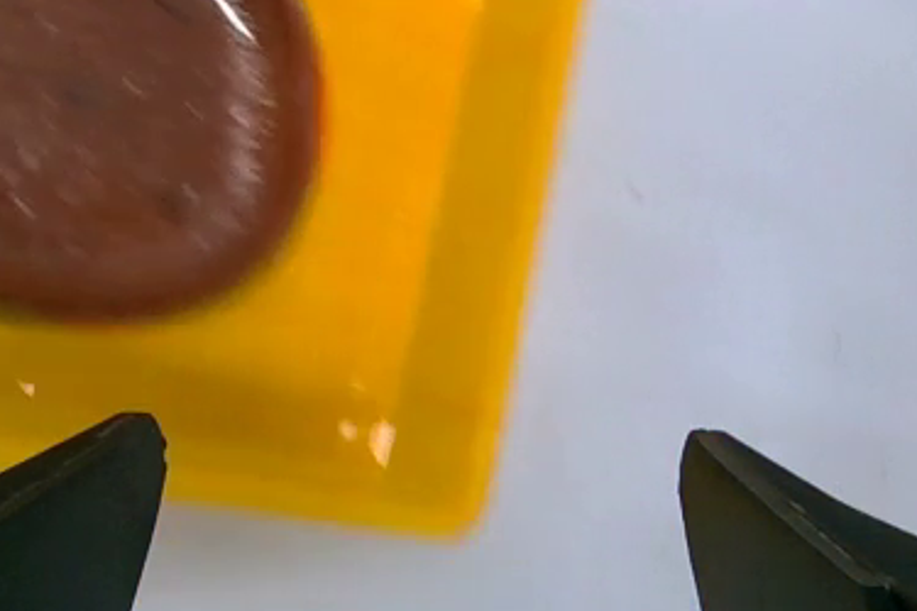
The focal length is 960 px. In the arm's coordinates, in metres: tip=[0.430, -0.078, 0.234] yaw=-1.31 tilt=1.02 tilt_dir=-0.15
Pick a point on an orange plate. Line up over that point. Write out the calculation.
Orange plate: at (338, 392)
Where the gripper would land: (91, 388)
Gap right in the picture ≈ 0.096 m
Gap up in the picture ≈ -0.003 m
Picture right, in the arm's axes = (cos(yaw), sin(yaw)) = (cos(-1.31), sin(-1.31)) = (0.258, -0.966)
Picture up, in the arm's axes = (-sin(yaw), cos(yaw)) = (0.966, 0.258)
Move = gap right × picture right + gap up × picture up = 0.096 × (0.258, -0.966) + (-0.003) × (0.966, 0.258) = (0.022, -0.094) m
Goal = tip + move = (0.430, -0.078) + (0.022, -0.094) = (0.452, -0.172) m
Distance to move = √(0.022² + (-0.094)²) = 0.097 m
Lined up already (within 0.02 m)? 0.097 ≥ 0.02, so no
